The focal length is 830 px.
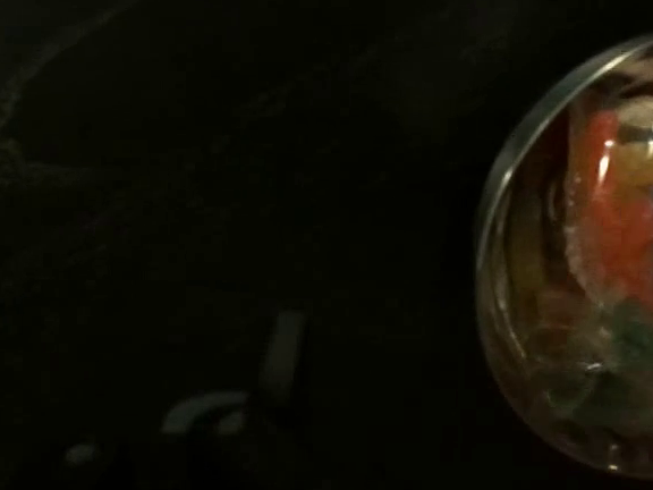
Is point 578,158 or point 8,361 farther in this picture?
point 8,361

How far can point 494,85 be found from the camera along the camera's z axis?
0.792ft

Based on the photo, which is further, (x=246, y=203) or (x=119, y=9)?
(x=246, y=203)

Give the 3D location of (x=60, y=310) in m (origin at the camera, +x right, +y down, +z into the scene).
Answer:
(-0.079, 0.020, 0.254)

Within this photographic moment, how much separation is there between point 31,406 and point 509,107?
0.173 m

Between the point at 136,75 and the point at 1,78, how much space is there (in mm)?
36

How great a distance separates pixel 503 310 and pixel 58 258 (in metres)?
0.130

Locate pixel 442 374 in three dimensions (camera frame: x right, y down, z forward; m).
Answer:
(0.038, 0.043, 0.270)

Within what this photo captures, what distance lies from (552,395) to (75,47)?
160 mm

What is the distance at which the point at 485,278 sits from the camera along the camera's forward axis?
21.9cm

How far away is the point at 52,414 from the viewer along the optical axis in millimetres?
264

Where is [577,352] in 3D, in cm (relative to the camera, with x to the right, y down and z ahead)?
(6.9, 3.0, 22.6)

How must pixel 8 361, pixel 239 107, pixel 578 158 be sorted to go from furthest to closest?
pixel 8 361 > pixel 239 107 > pixel 578 158

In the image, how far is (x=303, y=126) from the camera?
0.790 ft

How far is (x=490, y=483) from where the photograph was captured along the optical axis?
0.284 meters

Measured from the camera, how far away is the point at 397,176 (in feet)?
0.814

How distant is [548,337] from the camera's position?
0.745 ft

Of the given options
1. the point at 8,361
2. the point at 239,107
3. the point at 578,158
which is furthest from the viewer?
the point at 8,361

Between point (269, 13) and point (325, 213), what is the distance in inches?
2.36

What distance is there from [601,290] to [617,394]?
2.9cm

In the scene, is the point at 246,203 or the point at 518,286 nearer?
the point at 518,286

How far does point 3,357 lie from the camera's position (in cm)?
25.8

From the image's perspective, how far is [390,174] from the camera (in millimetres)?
248
